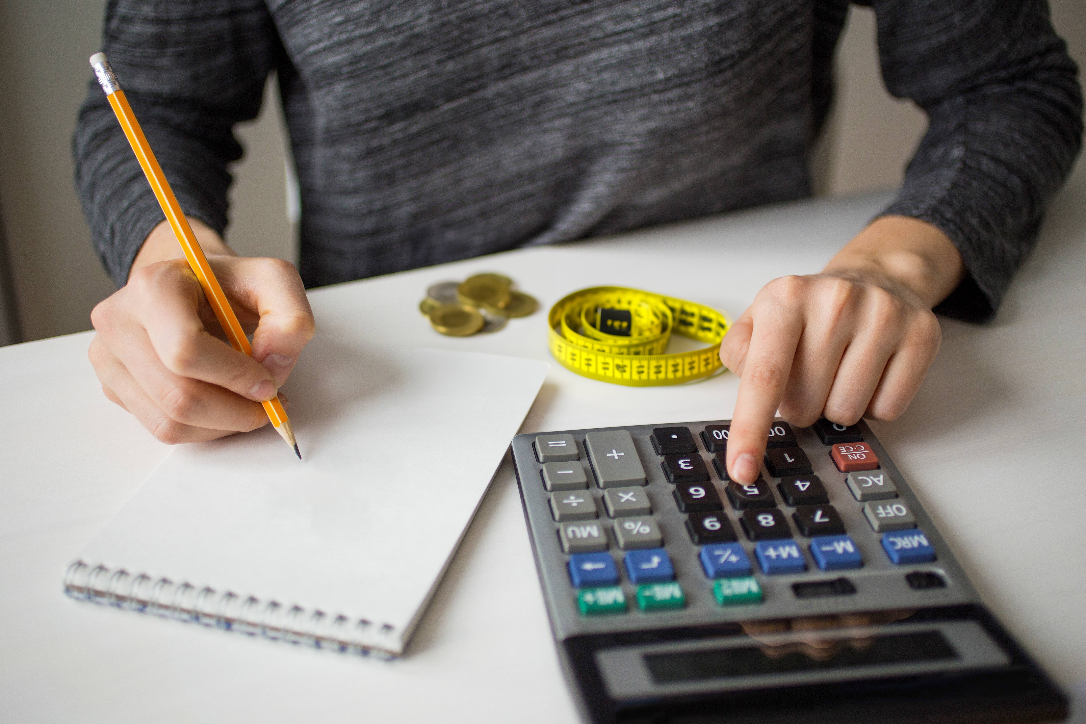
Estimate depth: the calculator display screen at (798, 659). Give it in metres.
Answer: 0.292
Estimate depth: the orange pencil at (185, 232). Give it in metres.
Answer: 0.390
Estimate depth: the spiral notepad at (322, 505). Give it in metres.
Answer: 0.355
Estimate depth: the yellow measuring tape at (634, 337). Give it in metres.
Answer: 0.476
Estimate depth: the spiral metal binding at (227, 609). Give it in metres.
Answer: 0.311
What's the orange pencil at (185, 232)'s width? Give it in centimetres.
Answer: 0.7
